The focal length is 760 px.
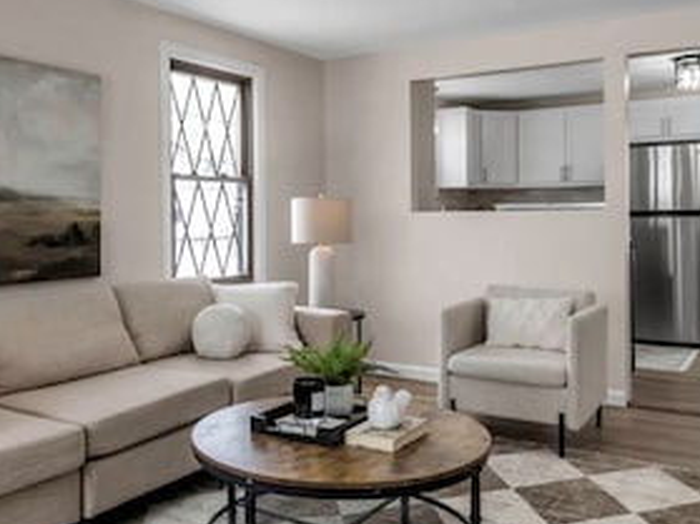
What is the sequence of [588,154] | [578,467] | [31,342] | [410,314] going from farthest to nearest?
1. [588,154]
2. [410,314]
3. [578,467]
4. [31,342]

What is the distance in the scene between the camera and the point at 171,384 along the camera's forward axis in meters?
3.23

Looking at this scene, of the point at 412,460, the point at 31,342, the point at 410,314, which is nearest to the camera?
the point at 412,460

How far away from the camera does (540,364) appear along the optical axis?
3.94m

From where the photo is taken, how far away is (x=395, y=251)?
229 inches

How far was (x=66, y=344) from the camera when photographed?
3.32m

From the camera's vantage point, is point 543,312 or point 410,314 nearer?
point 543,312

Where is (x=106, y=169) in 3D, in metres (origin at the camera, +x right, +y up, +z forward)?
(-1.34, 0.51, 4.06)

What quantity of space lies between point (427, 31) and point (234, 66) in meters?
1.31

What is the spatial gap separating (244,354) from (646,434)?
7.34 ft

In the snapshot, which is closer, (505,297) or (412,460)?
(412,460)

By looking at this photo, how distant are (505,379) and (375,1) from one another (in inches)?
87.5

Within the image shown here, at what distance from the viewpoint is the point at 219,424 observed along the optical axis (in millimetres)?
2687

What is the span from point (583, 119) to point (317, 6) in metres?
3.42

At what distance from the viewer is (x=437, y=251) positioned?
564 cm

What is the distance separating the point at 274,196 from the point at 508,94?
291cm

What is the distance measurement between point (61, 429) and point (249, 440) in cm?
69

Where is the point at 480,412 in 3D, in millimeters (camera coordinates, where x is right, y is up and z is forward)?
(682, -801, 4234)

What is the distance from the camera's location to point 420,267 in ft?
18.7

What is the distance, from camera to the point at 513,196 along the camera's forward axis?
7624 millimetres

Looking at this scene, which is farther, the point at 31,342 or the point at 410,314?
the point at 410,314

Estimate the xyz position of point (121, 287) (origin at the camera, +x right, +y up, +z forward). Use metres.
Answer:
(-1.20, -0.13, 3.89)

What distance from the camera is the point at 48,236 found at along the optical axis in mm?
3704
